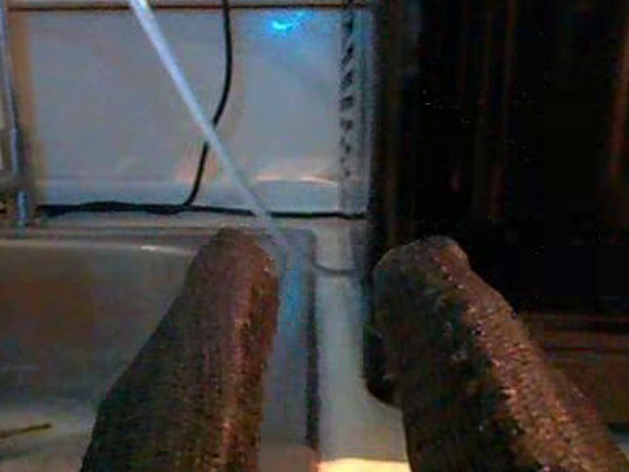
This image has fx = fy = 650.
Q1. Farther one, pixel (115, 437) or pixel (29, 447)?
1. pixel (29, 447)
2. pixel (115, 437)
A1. 1.

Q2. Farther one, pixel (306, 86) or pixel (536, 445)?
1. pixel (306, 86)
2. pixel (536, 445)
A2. 1.

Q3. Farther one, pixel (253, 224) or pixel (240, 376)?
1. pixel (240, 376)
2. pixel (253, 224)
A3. 2.

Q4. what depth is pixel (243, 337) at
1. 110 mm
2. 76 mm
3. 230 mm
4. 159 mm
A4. 2.

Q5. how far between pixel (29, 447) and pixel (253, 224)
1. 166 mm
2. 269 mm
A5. 2.

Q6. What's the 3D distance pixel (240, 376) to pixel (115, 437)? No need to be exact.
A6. 14 mm

